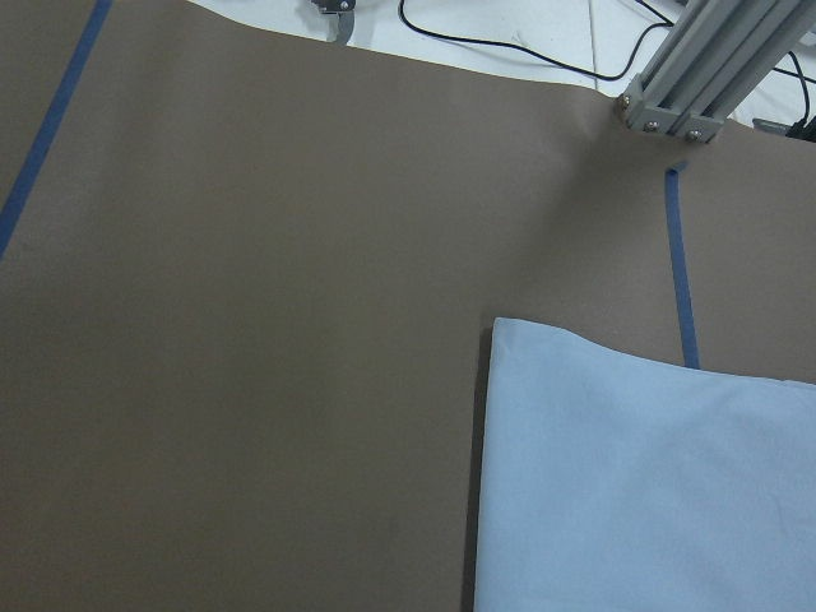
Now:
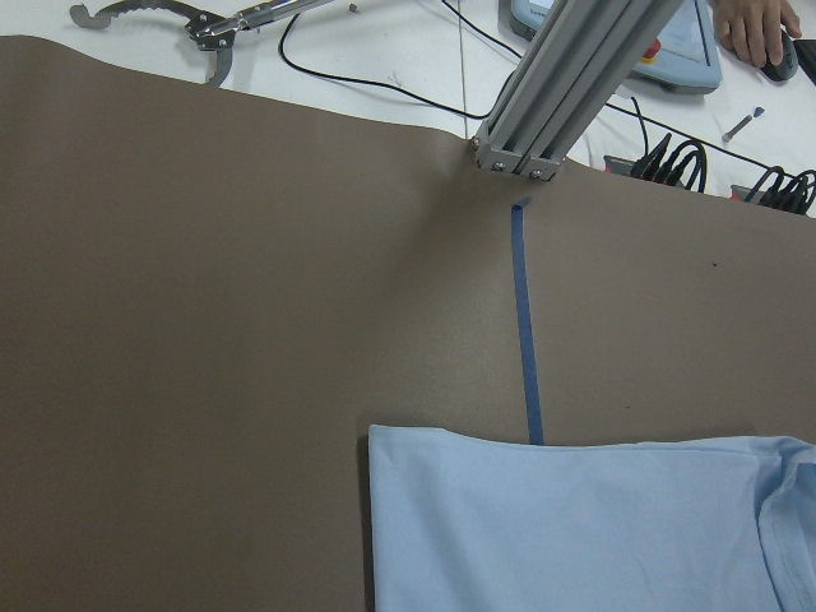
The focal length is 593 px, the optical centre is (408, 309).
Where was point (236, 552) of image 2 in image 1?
[380, 534]
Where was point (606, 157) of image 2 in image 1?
[755, 120]
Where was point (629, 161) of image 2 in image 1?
[781, 124]
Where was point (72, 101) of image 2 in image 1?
[207, 61]
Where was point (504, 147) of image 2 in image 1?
[660, 104]
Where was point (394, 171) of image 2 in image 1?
[535, 131]
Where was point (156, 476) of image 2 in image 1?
[298, 448]
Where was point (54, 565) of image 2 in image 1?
[199, 534]
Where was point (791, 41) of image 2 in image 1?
out of view
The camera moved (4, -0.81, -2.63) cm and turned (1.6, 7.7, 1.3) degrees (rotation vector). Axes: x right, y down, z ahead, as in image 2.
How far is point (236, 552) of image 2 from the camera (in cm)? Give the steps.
Match in image 1: (380, 534)
Lens distortion: small
With the camera's turn undone = (380, 534) rotated by (-1.6, -7.7, -1.3) degrees = (304, 558)
Shift in x = 304 − 236 = 68 px
Pixels from centre = 304 − 408 = -104 px
Depth = (focal length × move right − pixels from centre × move ahead) ÷ shift = (593 × 4 − (-104) × (-2.63)) ÷ 68 = (2372 − 273.52) ÷ 68 = 2098.48 ÷ 68 = 30.9 cm
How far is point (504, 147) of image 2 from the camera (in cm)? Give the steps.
Match in image 1: (660, 104)
Lens distortion: small
With the camera's turn undone = (660, 104) rotated by (-1.6, -7.7, -1.3) degrees = (565, 127)
Shift in x = 565 − 504 = 61 px
Pixels from centre = 565 − 408 = 157 px
Depth = (focal length × move right − pixels from centre × move ahead) ÷ shift = (593 × 4 − 157 × (-2.63)) ÷ 61 = (2372 − (-412.91)) ÷ 61 = 2784.91 ÷ 61 = 45.7 cm
